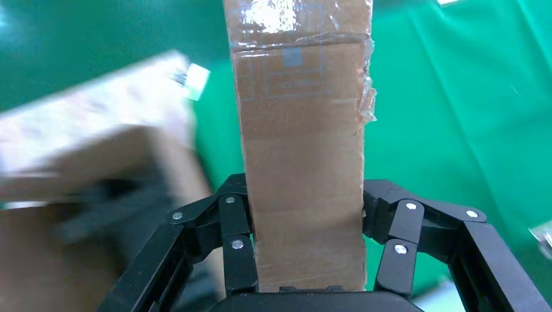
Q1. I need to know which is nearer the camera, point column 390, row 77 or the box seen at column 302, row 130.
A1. The box seen at column 302, row 130

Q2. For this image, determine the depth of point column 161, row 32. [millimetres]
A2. About 566 millimetres

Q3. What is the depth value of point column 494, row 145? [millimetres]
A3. About 623 millimetres

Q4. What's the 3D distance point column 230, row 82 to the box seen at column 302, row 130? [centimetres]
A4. About 50.1 centimetres

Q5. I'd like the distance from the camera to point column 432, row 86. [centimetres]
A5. About 61.9 centimetres

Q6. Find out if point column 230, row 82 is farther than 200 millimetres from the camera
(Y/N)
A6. Y

